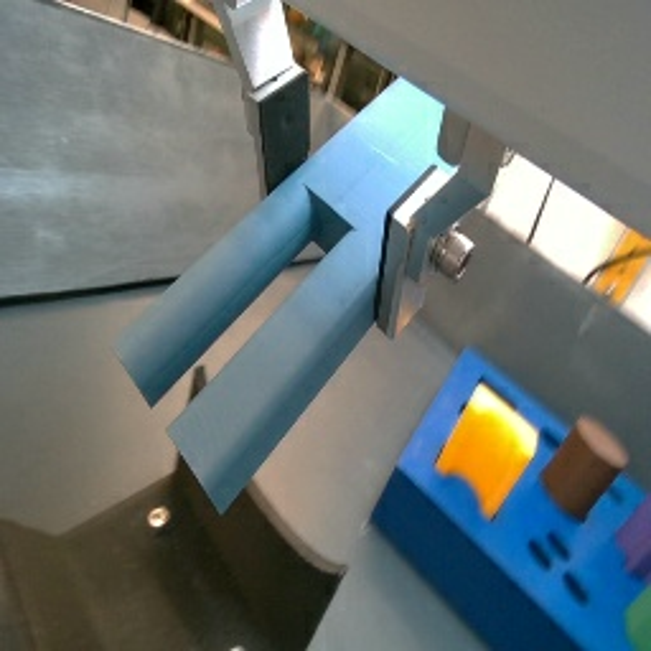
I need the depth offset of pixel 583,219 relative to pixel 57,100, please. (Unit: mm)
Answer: Pixel 583,219 is 185 mm farther back.
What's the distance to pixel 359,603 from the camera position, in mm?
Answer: Close to 264 mm.
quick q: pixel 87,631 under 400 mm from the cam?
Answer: yes
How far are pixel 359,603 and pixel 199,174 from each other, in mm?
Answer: That's roughly 372 mm.
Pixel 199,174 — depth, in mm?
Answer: It's roughly 457 mm from the lens.
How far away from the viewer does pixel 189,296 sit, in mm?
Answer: I'd estimate 120 mm.
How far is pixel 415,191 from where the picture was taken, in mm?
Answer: Around 103 mm.
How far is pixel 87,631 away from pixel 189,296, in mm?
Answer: The distance is about 152 mm.
